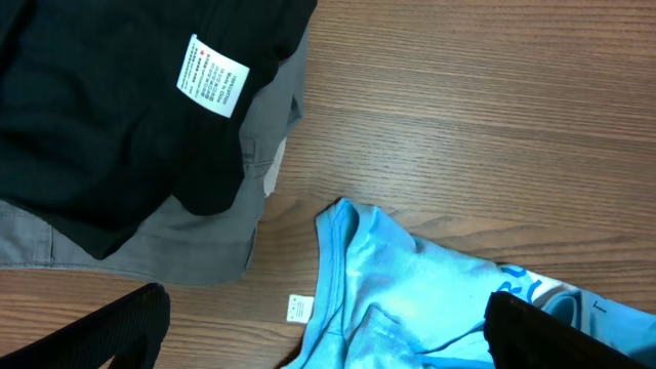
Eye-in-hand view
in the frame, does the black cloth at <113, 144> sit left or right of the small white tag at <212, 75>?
left
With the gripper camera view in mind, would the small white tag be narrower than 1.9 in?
yep
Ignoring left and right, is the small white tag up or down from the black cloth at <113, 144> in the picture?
up
